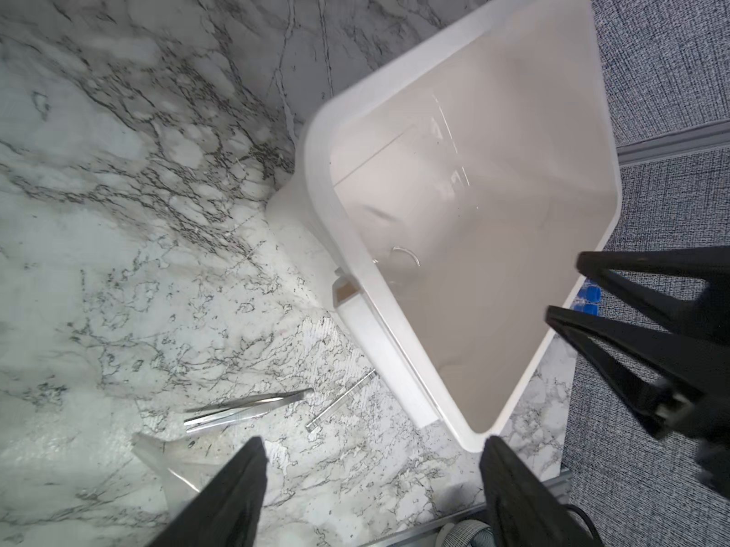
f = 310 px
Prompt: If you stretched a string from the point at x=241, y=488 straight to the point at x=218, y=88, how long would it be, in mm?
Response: About 290 millimetres apart.

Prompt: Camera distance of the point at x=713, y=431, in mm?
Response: Its depth is about 128 millimetres.

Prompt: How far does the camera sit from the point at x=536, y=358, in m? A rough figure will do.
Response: It's about 0.25 metres away.

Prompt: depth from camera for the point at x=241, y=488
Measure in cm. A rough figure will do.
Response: Around 8 centimetres.

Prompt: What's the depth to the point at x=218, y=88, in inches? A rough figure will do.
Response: 11 inches.

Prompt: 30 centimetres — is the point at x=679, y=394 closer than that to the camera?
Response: yes

